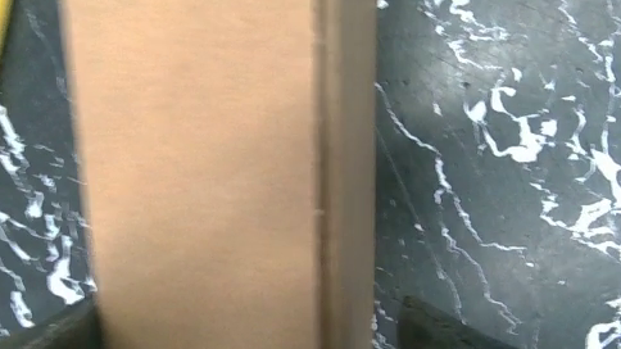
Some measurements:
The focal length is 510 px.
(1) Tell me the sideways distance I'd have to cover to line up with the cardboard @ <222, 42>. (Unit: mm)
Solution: That's 7mm left.
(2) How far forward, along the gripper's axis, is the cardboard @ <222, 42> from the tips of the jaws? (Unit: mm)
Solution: I'd say 23mm.
